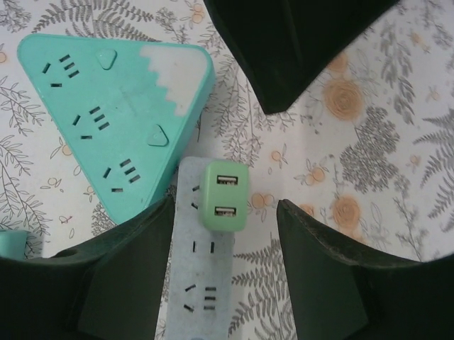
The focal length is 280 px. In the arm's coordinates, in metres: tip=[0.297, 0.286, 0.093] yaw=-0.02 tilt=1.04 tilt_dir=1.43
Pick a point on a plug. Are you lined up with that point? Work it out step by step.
Plug: pixel (225, 196)
Spot straight below the gripper: (222, 205)
Offset right in the image ≈ 0.001 m
Offset up in the image ≈ 0.005 m
Image right, in the arm's axes = (cos(yaw), sin(yaw)) = (cos(-0.02), sin(-0.02)) = (1.000, -0.020)
Image up, in the arm's axes = (-sin(yaw), cos(yaw)) = (0.020, 1.000)
Move = offset right · image right + offset up · image up = 0.001 · (1.000, -0.020) + 0.005 · (0.020, 1.000) = (0.001, 0.005) m
New position = tip + move = (0.297, 0.286) + (0.001, 0.005) = (0.298, 0.291) m
Length of the move = √(0.001² + 0.005²) = 0.005 m
Lined up (within 0.02 m)? 0.005 < 0.02, so yes
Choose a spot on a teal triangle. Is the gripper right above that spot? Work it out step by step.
Teal triangle: pixel (114, 106)
Spot straight below the gripper: (222, 205)
Offset right in the image ≈ -0.069 m
Offset up in the image ≈ 0.068 m
Image right, in the arm's axes = (cos(yaw), sin(yaw)) = (cos(-0.02), sin(-0.02)) = (1.000, -0.020)
Image up, in the arm's axes = (-sin(yaw), cos(yaw)) = (0.020, 1.000)
Move = offset right · image right + offset up · image up = -0.069 · (1.000, -0.020) + 0.068 · (0.020, 1.000) = (-0.068, 0.069) m
New position = tip + move = (0.297, 0.286) + (-0.068, 0.069) = (0.229, 0.355) m
Length of the move = √((-0.068)² + 0.069²) = 0.097 m
Lined up (within 0.02 m)? 0.097 ≥ 0.02, so no
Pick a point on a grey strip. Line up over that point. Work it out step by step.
Grey strip: pixel (202, 272)
Spot straight below the gripper: (222, 205)
Offset right in the image ≈ -0.006 m
Offset up in the image ≈ -0.046 m
Image right, in the arm's axes = (cos(yaw), sin(yaw)) = (cos(-0.02), sin(-0.02)) = (1.000, -0.020)
Image up, in the arm's axes = (-sin(yaw), cos(yaw)) = (0.020, 1.000)
Move = offset right · image right + offset up · image up = -0.006 · (1.000, -0.020) + (-0.046) · (0.020, 1.000) = (-0.007, -0.046) m
New position = tip + move = (0.297, 0.286) + (-0.007, -0.046) = (0.290, 0.240) m
Length of the move = √((-0.007)² + (-0.046)²) = 0.047 m
Lined up before moving (within 0.02 m)? 0.047 ≥ 0.02, so no
